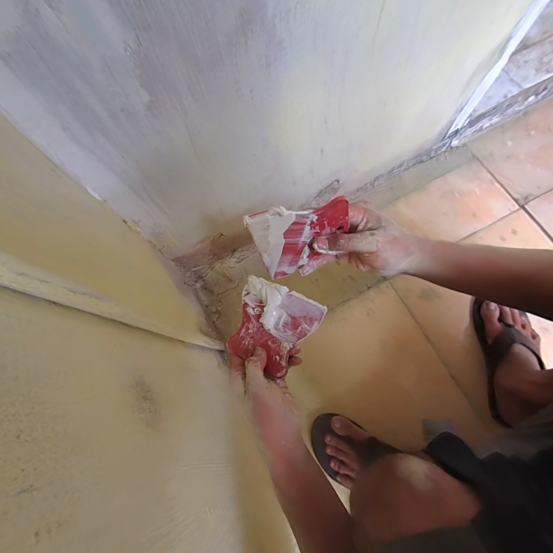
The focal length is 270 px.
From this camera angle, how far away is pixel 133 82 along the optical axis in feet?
0.783

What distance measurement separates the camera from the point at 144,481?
0.597 feet

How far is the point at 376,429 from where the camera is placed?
58.4cm

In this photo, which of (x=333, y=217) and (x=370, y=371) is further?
(x=370, y=371)

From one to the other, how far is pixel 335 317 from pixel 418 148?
17.87 inches

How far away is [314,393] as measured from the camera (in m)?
0.609

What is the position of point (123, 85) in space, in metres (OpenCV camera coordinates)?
(-0.134, -0.167, 0.237)

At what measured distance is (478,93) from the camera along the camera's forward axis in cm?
57.3

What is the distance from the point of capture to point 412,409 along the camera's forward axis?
1.938 feet

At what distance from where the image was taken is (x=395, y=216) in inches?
27.20

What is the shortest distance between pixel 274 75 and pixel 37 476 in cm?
37.1

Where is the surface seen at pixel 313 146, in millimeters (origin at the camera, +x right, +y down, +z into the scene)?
(60, -210, 436)

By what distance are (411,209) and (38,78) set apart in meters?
0.734

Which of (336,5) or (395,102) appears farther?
(395,102)

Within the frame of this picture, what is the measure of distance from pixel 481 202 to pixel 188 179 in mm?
732

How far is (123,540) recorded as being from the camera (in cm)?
14.6

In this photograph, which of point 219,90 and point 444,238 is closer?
point 219,90

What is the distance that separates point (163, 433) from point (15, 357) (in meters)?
0.144

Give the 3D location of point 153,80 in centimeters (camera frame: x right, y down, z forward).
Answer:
(-11.1, -17.7, 24.4)

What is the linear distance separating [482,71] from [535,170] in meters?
0.390

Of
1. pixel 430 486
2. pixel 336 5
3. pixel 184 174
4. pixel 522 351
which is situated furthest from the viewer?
pixel 522 351

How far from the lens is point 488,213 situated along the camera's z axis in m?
0.693

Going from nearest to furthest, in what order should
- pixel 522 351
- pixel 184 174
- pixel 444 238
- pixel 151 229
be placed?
1. pixel 184 174
2. pixel 151 229
3. pixel 522 351
4. pixel 444 238
